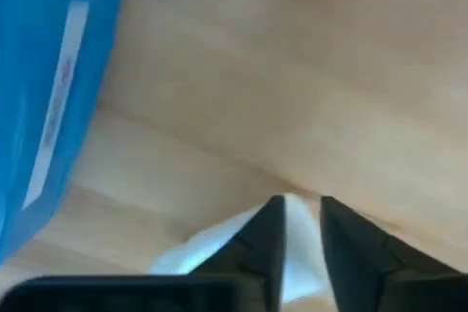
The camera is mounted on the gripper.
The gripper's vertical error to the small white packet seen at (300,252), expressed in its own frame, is 0.04 m down.
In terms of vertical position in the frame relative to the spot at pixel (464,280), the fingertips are further up.
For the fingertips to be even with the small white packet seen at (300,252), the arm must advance 0.03 m.
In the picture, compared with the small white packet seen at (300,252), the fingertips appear higher.
